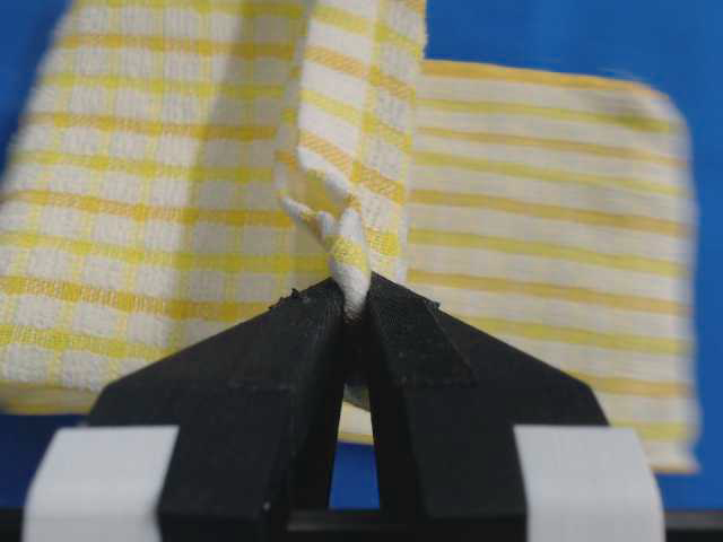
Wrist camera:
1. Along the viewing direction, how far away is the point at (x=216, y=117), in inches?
8.7 in
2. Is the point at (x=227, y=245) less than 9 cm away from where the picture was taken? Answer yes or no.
no
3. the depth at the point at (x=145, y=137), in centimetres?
21.9 cm
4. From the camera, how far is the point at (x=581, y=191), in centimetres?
22.8 cm
